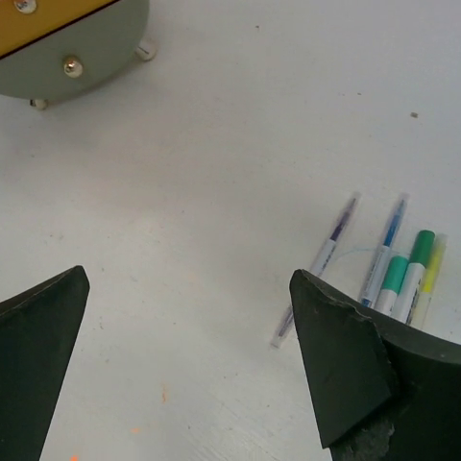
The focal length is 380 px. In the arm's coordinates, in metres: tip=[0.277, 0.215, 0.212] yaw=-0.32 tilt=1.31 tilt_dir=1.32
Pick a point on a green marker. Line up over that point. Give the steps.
Green marker: pixel (422, 249)
Where the gripper would land: (256, 344)
Gap right in the picture ≈ 0.139 m
Gap up in the picture ≈ 0.068 m
Picture right, in the arm's axes = (cos(yaw), sin(yaw)) = (cos(-0.32), sin(-0.32)) = (0.949, -0.315)
Picture up, in the arm's axes = (-sin(yaw), cos(yaw)) = (0.315, 0.949)
Move = gap right · picture right + gap up · picture up = 0.139 · (0.949, -0.315) + 0.068 · (0.315, 0.949) = (0.153, 0.021) m
New position = tip + move = (0.277, 0.215) + (0.153, 0.021) = (0.430, 0.236) m
Distance to move = √(0.153² + 0.021²) = 0.154 m
Lined up before moving (within 0.02 m)? 0.154 ≥ 0.02, so no
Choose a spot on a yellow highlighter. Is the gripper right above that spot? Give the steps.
Yellow highlighter: pixel (418, 316)
Where the gripper would land: (256, 344)
Gap right in the picture ≈ 0.127 m
Gap up in the picture ≈ 0.016 m
Picture right, in the arm's axes = (cos(yaw), sin(yaw)) = (cos(-0.32), sin(-0.32)) = (0.949, -0.315)
Picture up, in the arm's axes = (-sin(yaw), cos(yaw)) = (0.315, 0.949)
Move = gap right · picture right + gap up · picture up = 0.127 · (0.949, -0.315) + 0.016 · (0.315, 0.949) = (0.126, -0.025) m
New position = tip + move = (0.277, 0.215) + (0.126, -0.025) = (0.403, 0.190) m
Distance to move = √(0.126² + (-0.025)²) = 0.128 m
Lined up (within 0.02 m)? 0.128 ≥ 0.02, so no
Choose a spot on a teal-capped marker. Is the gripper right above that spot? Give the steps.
Teal-capped marker: pixel (397, 269)
Where the gripper would land: (256, 344)
Gap right in the picture ≈ 0.117 m
Gap up in the picture ≈ 0.054 m
Picture right, in the arm's axes = (cos(yaw), sin(yaw)) = (cos(-0.32), sin(-0.32)) = (0.949, -0.315)
Picture up, in the arm's axes = (-sin(yaw), cos(yaw)) = (0.315, 0.949)
Move = gap right · picture right + gap up · picture up = 0.117 · (0.949, -0.315) + 0.054 · (0.315, 0.949) = (0.128, 0.014) m
New position = tip + move = (0.277, 0.215) + (0.128, 0.014) = (0.405, 0.229) m
Distance to move = √(0.128² + 0.014²) = 0.129 m
Lined up (within 0.02 m)? 0.129 ≥ 0.02, so no
